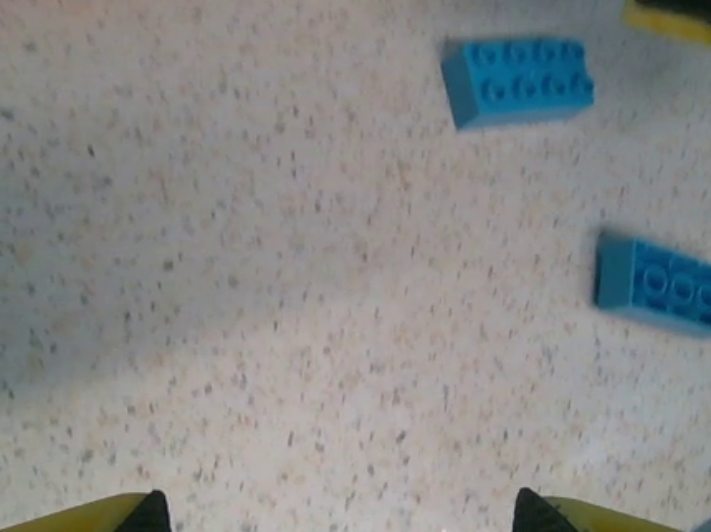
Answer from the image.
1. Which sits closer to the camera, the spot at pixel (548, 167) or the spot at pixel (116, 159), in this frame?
spot at pixel (116, 159)
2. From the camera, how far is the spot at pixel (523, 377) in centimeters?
27.7
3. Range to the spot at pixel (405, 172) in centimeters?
27.4
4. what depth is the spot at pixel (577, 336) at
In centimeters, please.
29.2
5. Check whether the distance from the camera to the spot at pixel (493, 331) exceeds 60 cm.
nope
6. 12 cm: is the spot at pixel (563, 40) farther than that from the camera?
yep
